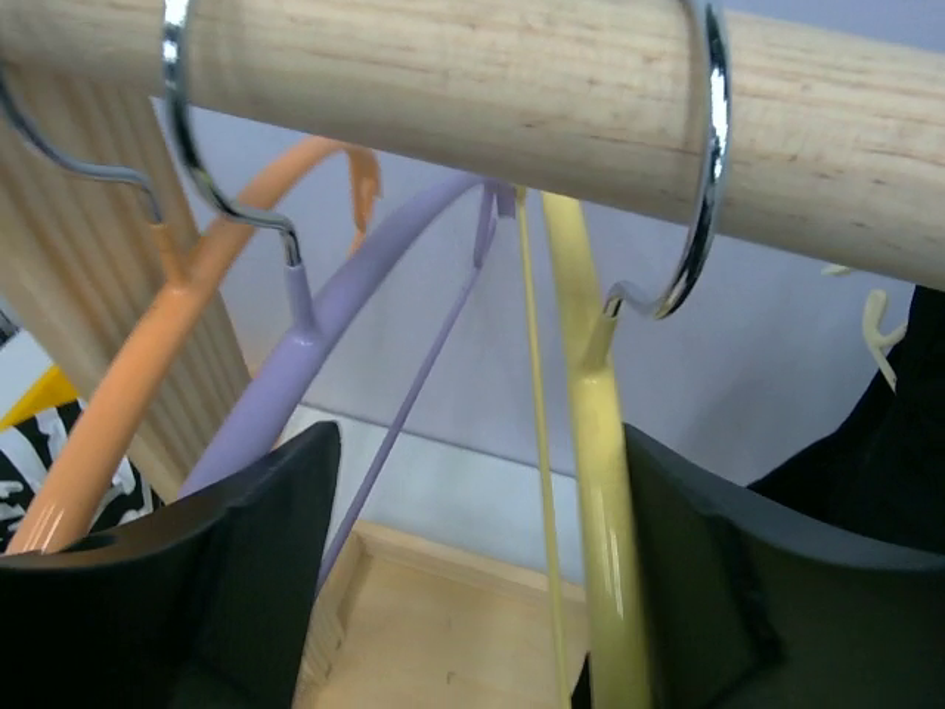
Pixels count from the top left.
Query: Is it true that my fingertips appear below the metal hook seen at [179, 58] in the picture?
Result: yes
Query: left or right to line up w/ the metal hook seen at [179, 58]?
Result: left
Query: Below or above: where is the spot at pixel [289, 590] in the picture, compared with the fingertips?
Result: below
